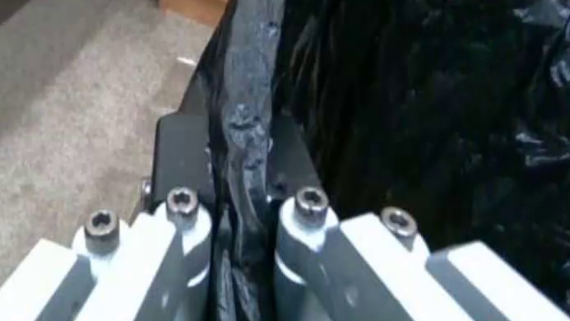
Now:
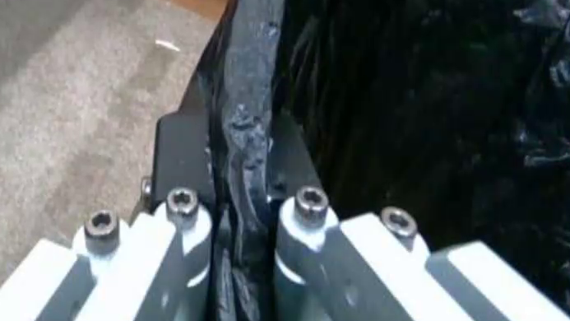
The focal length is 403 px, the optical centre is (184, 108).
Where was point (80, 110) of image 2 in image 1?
[107, 127]
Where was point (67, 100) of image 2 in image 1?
[94, 117]
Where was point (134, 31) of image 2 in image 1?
[156, 48]
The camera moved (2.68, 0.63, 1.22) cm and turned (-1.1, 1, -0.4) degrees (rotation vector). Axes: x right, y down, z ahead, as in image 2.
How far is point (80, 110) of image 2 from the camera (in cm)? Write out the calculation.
Same point in image 1: (107, 127)
Lens distortion: small
Without the rotation = (107, 127) rotated by (1.1, -1, 0.4) degrees = (100, 119)
Disparity in x = 100 - 80 = 20 px
Pixels from centre = 100 - 184 = -84 px
Depth = (focal length × move right - pixels from centre × move ahead) / disparity = (403 × 2.68 - (-84) × 1.22) / 20 = (1080.04 - (-102.48)) / 20 = 1182.52 / 20 = 59.1 cm
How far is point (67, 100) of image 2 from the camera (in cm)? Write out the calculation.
Same point in image 1: (94, 117)
Lens distortion: small
Without the rotation = (94, 117) rotated by (1.1, -1, 0.4) degrees = (87, 109)
Disparity in x = 87 - 67 = 20 px
Pixels from centre = 87 - 184 = -97 px
Depth = (focal length × move right - pixels from centre × move ahead) / disparity = (403 × 2.68 - (-97) × 1.22) / 20 = (1080.04 - (-118.34)) / 20 = 1198.38 / 20 = 59.9 cm
